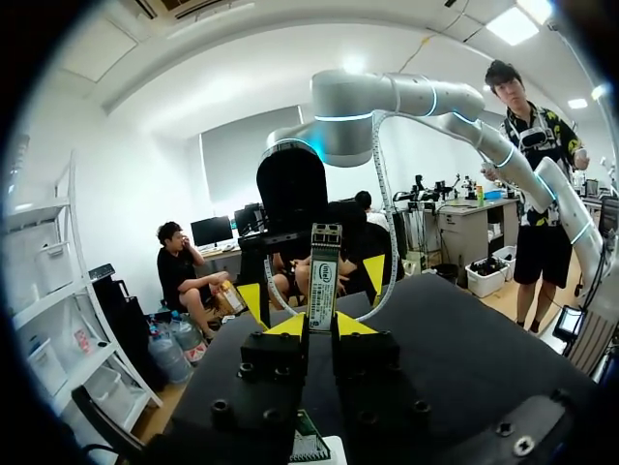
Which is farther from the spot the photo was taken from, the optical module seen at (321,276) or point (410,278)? Point (410,278).
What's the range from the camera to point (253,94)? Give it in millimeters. About 2062 mm.
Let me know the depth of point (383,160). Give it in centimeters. About 272.1 cm.
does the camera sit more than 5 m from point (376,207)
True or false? False.
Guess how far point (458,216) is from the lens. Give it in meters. About 1.512 m.
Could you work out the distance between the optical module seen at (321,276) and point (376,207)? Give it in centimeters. About 288.0 cm.
